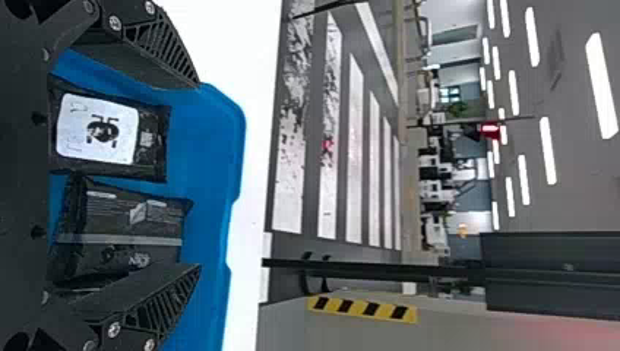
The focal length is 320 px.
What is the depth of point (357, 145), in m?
3.844
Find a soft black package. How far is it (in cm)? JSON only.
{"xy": [119, 228], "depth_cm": 29.4}
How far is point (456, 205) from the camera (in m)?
6.302
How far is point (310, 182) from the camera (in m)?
2.594
